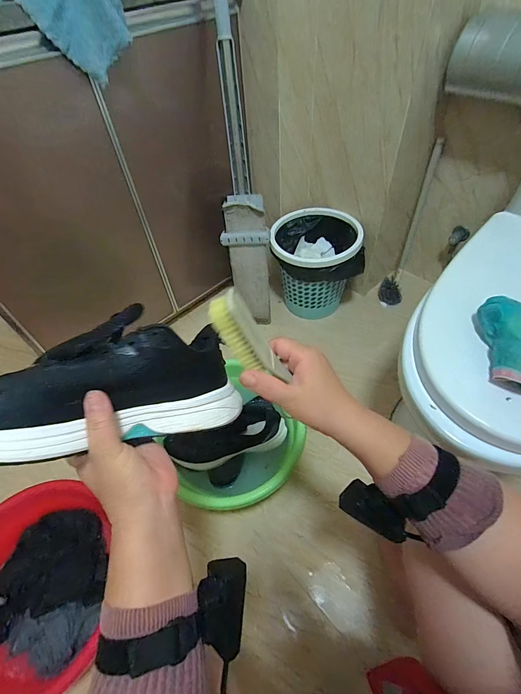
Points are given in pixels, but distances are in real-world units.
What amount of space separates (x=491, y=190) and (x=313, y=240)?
483 millimetres

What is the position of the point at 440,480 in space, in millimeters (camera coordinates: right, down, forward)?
(161, 119, 297)

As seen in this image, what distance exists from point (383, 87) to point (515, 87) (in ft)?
0.872

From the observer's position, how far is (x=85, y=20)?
0.560 m

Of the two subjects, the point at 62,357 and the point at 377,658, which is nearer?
the point at 62,357

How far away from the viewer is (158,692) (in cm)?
23.8

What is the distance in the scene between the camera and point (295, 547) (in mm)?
730

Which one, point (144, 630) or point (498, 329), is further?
point (498, 329)

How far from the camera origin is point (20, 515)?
2.482ft

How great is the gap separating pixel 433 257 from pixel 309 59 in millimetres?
667

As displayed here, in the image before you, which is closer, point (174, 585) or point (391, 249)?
point (174, 585)

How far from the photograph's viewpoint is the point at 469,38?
0.672 metres

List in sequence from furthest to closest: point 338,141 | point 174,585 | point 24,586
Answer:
point 338,141, point 24,586, point 174,585

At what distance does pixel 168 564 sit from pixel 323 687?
1.871 feet

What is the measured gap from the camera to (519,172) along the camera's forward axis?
77.7cm

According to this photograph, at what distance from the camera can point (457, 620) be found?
341 mm

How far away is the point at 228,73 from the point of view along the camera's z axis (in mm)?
745

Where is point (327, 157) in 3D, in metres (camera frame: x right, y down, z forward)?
(0.190, -0.538, 0.947)

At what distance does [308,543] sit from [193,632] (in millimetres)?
531

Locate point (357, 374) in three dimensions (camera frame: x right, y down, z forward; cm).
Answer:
(29.2, 8.4, 100.3)

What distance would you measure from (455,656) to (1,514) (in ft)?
2.846

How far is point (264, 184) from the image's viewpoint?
103.2 centimetres

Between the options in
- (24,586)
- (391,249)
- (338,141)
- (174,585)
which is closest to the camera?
(174,585)
